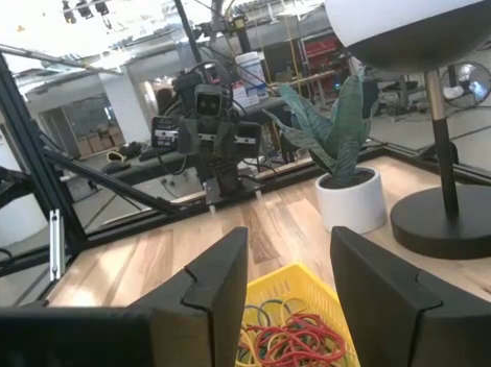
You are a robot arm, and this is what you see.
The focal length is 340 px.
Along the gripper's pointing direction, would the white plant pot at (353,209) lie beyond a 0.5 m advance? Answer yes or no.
no
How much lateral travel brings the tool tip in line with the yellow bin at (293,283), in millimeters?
Looks like 25 mm to the right.
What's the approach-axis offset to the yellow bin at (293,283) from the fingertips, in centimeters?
Roughly 20.1 cm.
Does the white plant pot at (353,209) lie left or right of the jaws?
Right, I think.
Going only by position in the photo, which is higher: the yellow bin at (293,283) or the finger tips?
In the photo, the finger tips appear higher than the yellow bin at (293,283).
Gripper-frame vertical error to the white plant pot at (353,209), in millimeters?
It's 149 mm down.
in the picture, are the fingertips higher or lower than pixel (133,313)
In the picture, the fingertips appear higher than pixel (133,313).
